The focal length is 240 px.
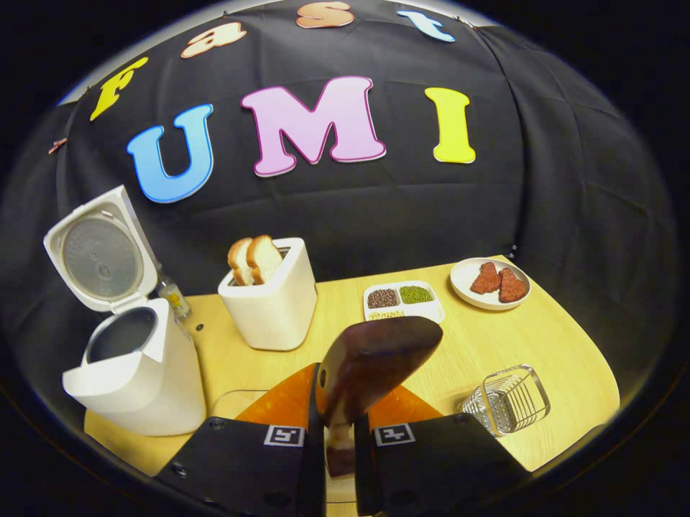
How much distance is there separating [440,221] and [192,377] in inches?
30.75

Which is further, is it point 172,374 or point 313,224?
point 313,224

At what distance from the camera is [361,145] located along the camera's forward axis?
55.4 cm

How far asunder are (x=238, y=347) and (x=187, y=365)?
143 mm

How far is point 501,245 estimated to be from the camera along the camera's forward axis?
0.771 metres

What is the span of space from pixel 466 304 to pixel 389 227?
0.344 m

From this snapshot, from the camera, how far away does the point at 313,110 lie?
489 mm

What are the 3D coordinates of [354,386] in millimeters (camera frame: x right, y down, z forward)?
(4, 47, 63)

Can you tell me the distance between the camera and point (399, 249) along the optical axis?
70.9 centimetres

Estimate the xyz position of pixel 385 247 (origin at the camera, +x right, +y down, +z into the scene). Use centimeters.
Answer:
(12.5, -3.9, 69.9)

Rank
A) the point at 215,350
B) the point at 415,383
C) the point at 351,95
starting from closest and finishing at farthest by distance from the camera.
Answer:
the point at 415,383 → the point at 215,350 → the point at 351,95

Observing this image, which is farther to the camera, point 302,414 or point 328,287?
point 328,287

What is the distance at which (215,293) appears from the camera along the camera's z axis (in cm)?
68.0

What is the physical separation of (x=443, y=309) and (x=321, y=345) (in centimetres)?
26.3

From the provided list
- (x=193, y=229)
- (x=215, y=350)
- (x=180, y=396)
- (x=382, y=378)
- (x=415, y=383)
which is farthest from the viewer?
(x=193, y=229)

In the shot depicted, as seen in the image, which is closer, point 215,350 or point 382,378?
point 382,378

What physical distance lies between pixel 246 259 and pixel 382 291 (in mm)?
316

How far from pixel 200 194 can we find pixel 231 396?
584mm

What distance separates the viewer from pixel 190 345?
325mm

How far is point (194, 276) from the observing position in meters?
0.643

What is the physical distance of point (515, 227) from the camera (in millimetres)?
742

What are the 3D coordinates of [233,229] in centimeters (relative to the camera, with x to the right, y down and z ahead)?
(-31.9, -9.8, 60.3)

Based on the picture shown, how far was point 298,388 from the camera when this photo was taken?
10.2 centimetres
